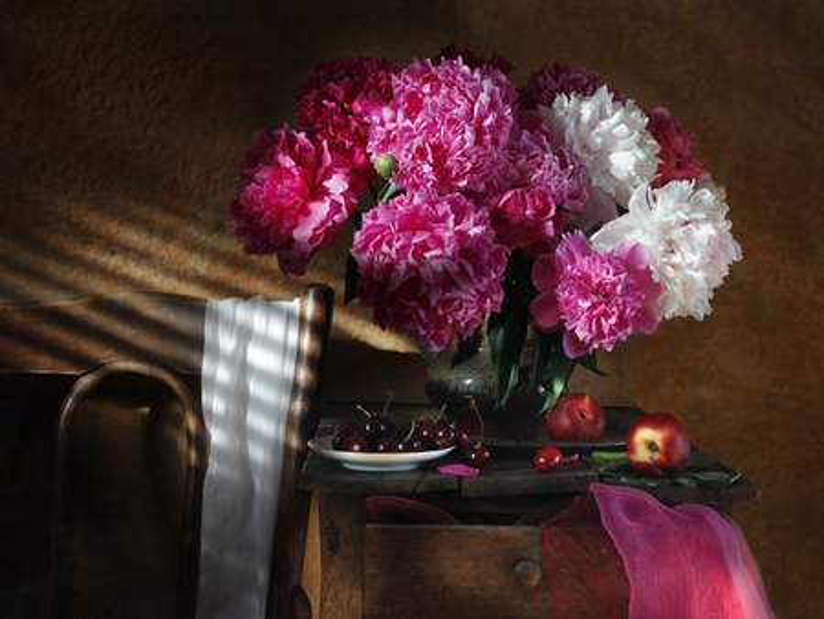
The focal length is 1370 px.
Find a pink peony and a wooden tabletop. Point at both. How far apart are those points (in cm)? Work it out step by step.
Pink peony: pixel (429, 266), depth ≈ 139.5 cm
Wooden tabletop: pixel (513, 469), depth ≈ 149.8 cm
Gap across the image ≈ 23.8 cm
Depth gap = 149.8 - 139.5 = 10.3 cm
Total distance = √(gap across the image² + depth gap²) = √(23.8² + 10.3²) = 25.9 cm
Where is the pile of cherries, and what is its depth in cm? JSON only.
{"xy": [407, 442], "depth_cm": 148.0}
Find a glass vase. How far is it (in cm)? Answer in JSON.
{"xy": [478, 387], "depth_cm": 161.0}
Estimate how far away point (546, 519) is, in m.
1.46
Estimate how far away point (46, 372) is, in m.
1.78
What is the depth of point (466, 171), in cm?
140.8
